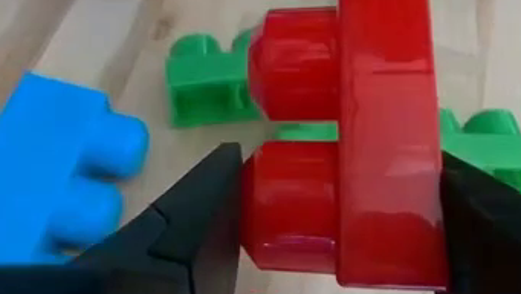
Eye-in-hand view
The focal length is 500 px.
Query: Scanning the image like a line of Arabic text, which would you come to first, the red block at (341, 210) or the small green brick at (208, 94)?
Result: the red block
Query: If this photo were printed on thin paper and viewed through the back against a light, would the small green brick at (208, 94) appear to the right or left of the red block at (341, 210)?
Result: right
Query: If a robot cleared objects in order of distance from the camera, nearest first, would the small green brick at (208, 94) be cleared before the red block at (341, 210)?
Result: no
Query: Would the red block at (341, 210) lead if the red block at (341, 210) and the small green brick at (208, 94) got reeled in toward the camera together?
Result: yes
